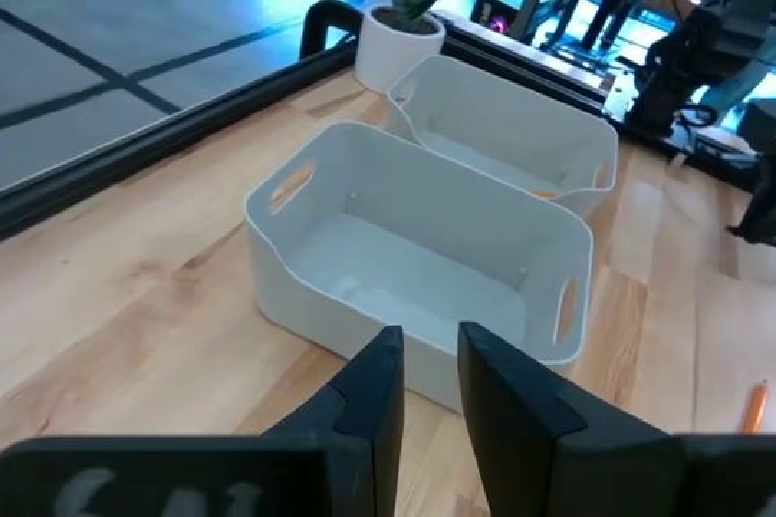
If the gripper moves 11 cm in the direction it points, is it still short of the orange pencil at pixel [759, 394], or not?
yes
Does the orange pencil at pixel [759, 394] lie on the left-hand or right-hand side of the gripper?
right
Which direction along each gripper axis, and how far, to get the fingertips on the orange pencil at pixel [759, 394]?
right: 27.4 cm, down: 15.8 cm and forward: 20.0 cm
